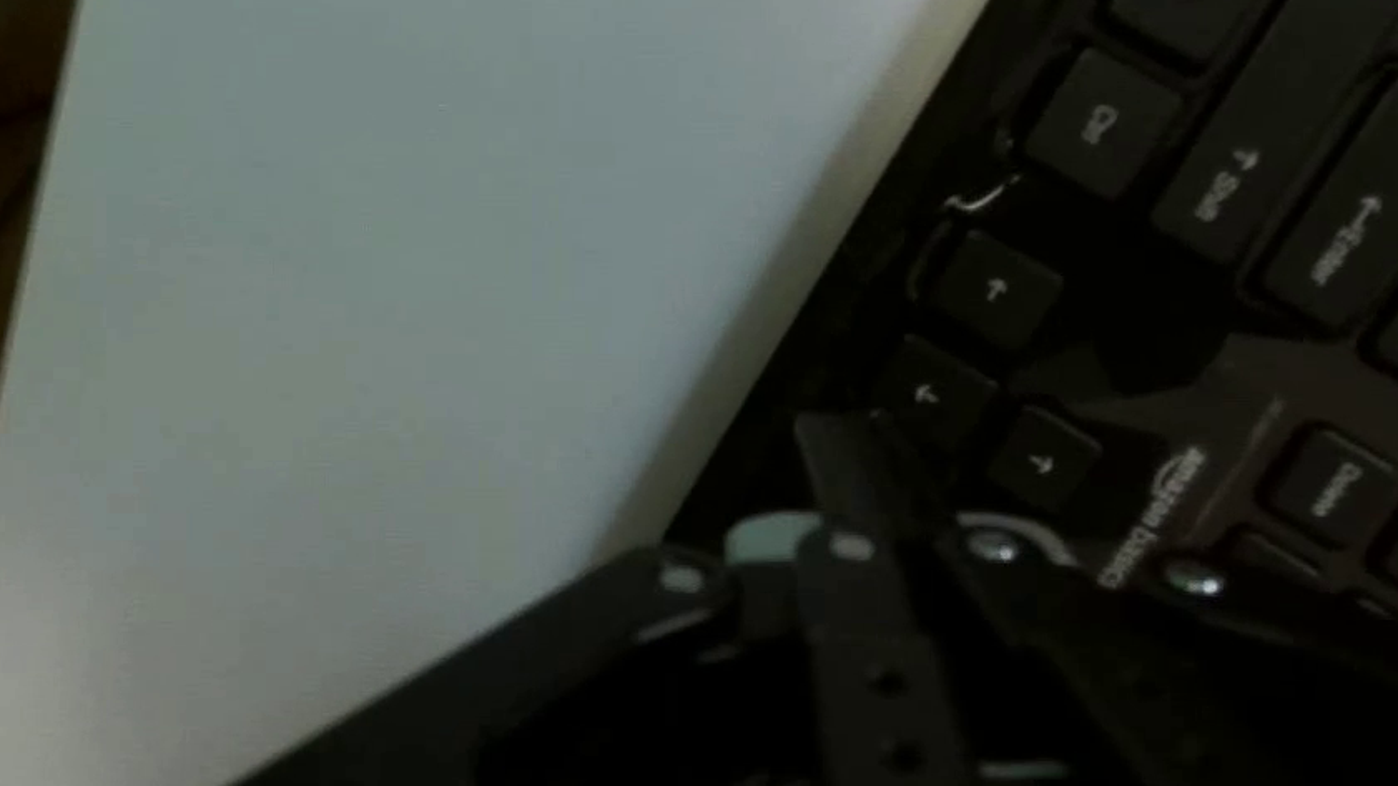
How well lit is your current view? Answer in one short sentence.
The view is dim, with the lower part almost black.

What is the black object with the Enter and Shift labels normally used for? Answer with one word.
Typing

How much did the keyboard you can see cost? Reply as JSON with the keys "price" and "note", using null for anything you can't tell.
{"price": null, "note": "The photo doesn't show what the keyboard cost."}

